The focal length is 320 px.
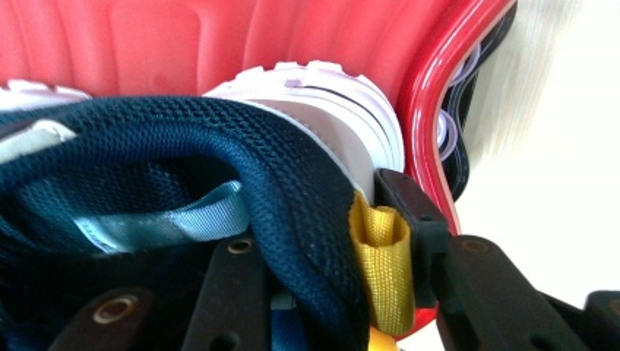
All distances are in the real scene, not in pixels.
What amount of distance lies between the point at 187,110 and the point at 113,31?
8.3cm

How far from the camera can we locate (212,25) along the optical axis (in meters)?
0.127

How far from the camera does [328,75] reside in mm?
127

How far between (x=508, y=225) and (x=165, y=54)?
451 millimetres

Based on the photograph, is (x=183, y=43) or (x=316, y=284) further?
(x=183, y=43)

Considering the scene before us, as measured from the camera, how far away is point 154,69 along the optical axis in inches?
5.18

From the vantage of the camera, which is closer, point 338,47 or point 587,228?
point 338,47

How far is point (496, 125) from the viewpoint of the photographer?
1.312 feet

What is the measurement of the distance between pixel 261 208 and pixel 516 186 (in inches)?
17.07

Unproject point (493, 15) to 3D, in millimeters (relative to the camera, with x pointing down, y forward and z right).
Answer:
(-64, 126, 73)

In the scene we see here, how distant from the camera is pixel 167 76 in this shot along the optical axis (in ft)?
0.415

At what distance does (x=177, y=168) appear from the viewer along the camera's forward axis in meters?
0.088

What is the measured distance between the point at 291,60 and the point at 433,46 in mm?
61

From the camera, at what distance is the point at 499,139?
0.403 meters

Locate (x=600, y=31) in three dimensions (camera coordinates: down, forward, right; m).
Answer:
(-0.155, 0.339, 0.310)

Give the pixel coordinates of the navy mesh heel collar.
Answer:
[182, 146]

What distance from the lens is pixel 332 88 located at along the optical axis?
0.417ft

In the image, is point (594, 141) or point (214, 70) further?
point (594, 141)
